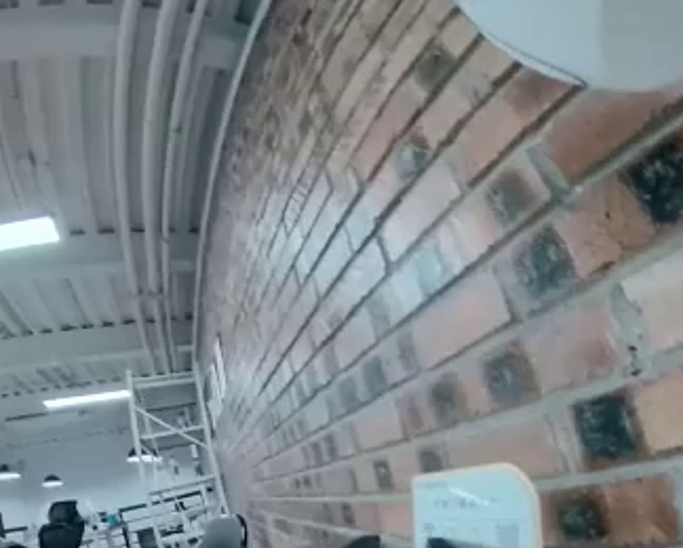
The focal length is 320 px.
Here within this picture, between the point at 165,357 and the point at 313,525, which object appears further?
the point at 165,357

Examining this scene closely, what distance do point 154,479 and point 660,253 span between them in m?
3.285

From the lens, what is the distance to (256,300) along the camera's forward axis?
893mm

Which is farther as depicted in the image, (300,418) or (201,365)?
(201,365)

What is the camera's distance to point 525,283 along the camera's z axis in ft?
0.697

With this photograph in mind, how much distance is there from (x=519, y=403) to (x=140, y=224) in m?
2.559

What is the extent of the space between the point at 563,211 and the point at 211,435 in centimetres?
297.3

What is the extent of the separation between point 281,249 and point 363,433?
1.416 ft

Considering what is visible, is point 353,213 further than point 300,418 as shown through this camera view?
No

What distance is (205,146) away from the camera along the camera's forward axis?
223.2 centimetres

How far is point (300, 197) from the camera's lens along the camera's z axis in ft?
2.007

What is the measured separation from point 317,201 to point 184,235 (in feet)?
8.785

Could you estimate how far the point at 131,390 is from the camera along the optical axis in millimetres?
2404

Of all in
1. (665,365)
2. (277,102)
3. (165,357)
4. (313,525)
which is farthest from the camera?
(165,357)

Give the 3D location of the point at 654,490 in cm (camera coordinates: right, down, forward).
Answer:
(18.7, 11.7, 10.3)

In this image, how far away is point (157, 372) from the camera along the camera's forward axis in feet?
13.276

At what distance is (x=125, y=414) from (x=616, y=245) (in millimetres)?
6054

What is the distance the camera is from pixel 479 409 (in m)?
0.235

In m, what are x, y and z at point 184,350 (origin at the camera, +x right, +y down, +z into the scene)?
(-2.004, 0.865, 3.878)

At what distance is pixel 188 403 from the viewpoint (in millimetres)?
2987

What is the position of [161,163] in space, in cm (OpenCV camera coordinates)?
(-100.9, -65.7, 179.7)

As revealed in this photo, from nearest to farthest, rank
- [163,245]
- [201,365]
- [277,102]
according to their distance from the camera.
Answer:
[277,102]
[163,245]
[201,365]

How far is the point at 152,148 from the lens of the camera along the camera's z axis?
166.0 centimetres
